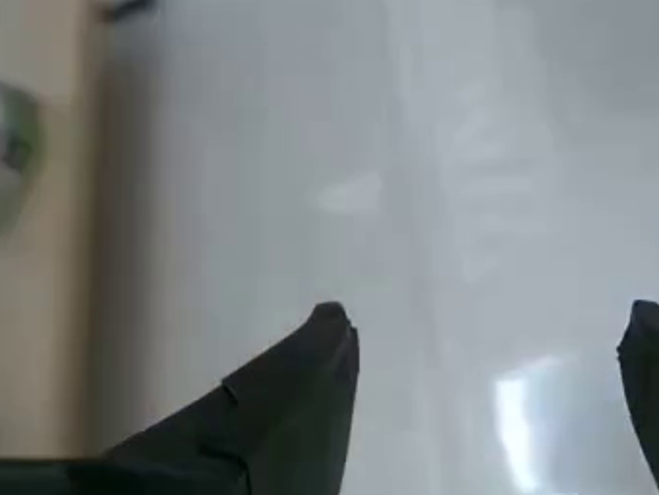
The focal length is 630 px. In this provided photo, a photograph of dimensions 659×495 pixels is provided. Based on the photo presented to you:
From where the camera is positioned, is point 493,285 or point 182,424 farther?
point 493,285

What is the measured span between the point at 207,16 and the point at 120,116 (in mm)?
78

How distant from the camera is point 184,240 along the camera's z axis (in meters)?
0.340

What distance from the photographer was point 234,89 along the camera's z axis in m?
0.347

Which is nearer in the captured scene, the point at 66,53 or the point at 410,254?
the point at 410,254

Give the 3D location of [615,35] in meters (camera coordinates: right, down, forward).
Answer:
(0.121, -0.090, 0.248)

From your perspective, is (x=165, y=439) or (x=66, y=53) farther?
(x=66, y=53)

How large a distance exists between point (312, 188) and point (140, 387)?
0.132m

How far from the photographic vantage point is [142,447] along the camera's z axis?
0.211 ft

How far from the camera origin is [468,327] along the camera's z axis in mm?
254

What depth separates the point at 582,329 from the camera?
231 millimetres

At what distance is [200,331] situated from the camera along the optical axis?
322 millimetres

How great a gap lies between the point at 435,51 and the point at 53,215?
197 millimetres

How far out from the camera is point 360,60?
1.019ft

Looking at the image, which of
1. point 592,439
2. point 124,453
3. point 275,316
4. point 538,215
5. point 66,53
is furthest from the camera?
point 66,53

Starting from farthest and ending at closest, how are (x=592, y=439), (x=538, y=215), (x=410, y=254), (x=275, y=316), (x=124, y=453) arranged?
(x=275, y=316) → (x=410, y=254) → (x=538, y=215) → (x=592, y=439) → (x=124, y=453)

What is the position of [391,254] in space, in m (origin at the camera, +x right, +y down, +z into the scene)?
(0.028, 0.003, 0.279)

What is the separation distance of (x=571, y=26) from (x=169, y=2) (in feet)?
0.799

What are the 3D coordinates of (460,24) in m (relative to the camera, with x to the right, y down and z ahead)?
(0.062, -0.106, 0.287)

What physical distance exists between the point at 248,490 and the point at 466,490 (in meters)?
0.201

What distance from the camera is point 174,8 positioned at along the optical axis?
385mm

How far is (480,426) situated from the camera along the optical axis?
0.243 metres

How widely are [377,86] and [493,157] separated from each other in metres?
0.072
